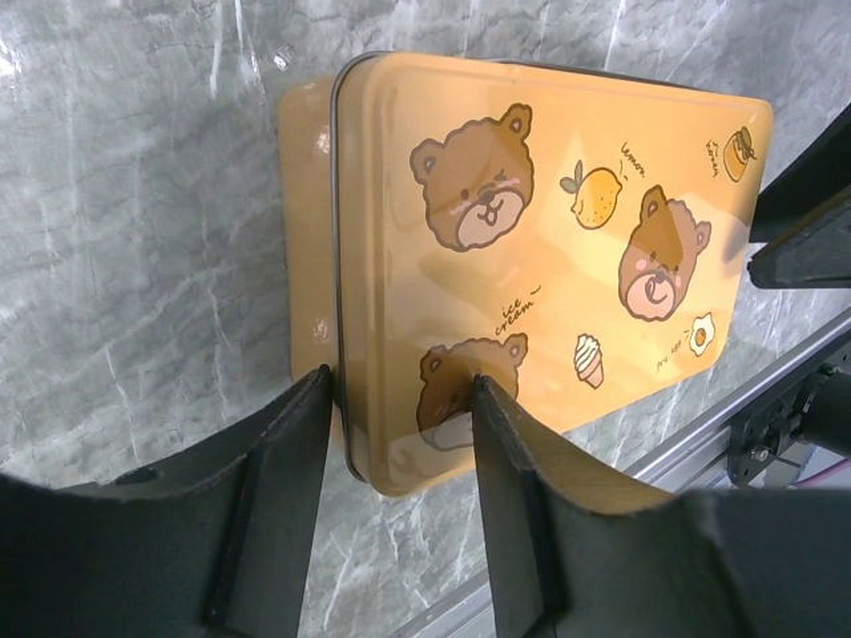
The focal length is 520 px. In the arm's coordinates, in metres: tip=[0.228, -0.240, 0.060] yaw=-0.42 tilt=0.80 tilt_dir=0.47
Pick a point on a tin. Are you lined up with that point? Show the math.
Tin: at (532, 239)
Going straight down, the gripper lands at: (403, 384)
Error right in the image: about 0.038 m
Error up in the image: about 0.040 m
Image right, in the arm's axes = (cos(yaw), sin(yaw)) = (cos(-0.42), sin(-0.42)) = (0.913, -0.408)
Image up, in the arm's axes = (-sin(yaw), cos(yaw)) = (0.408, 0.913)
Move = error right * image right + error up * image up = 0.038 * (0.913, -0.408) + 0.040 * (0.408, 0.913) = (0.051, 0.021) m
Goal = tip + move = (0.228, -0.240) + (0.051, 0.021) = (0.279, -0.219) m
Distance to move = sqrt(0.051^2 + 0.021^2) = 0.055 m
Lined up (within 0.02 m)? 0.055 >= 0.02, so no
